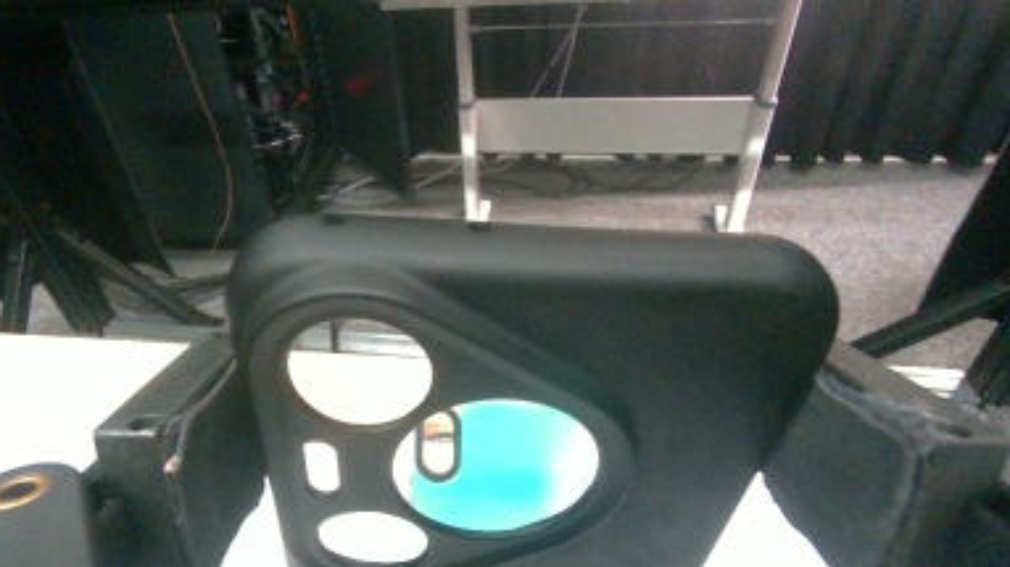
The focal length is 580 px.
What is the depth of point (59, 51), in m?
1.160
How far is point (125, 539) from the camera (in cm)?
6.9
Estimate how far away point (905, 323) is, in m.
1.120
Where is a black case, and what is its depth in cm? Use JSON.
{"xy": [657, 333], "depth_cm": 7.1}
